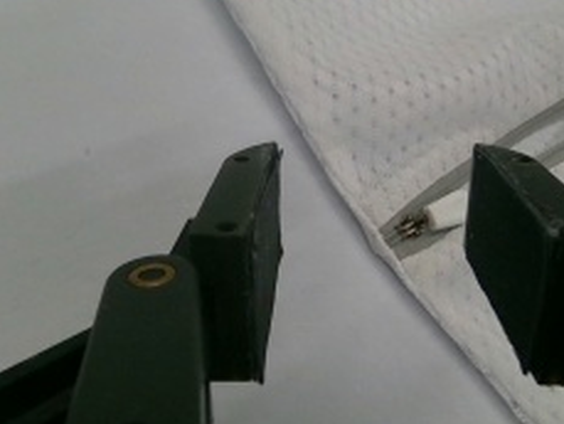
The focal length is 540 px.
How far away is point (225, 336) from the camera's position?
0.267 ft

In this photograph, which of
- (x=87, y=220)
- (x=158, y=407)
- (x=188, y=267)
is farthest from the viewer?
(x=87, y=220)

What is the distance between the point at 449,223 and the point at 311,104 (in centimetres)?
5.8

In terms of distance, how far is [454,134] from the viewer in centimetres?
18.1

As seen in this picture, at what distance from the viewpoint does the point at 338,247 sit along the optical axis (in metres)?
0.160

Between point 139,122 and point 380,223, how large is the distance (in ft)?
0.258

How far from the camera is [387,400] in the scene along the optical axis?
148mm

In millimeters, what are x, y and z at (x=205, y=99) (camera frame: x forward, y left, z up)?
(167, 23, 35)

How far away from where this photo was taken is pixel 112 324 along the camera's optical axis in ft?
0.222

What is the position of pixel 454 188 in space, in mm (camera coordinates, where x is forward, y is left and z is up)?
(174, -58, 8)

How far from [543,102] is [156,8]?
144 mm

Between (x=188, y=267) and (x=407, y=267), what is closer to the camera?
(x=188, y=267)

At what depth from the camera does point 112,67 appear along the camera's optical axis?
0.538 feet

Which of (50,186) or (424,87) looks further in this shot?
(424,87)

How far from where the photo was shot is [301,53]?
0.178 metres

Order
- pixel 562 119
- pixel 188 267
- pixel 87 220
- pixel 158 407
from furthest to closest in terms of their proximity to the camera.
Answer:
pixel 562 119 → pixel 87 220 → pixel 188 267 → pixel 158 407

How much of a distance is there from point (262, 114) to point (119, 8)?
0.057 meters

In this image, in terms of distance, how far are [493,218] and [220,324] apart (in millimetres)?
50

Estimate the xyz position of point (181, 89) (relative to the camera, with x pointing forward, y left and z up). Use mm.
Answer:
(166, 31, 38)

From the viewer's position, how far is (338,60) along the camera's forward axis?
0.180 m

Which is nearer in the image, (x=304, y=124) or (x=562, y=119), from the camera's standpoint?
(x=304, y=124)

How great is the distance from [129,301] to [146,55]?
0.116 meters

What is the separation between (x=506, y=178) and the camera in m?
0.088
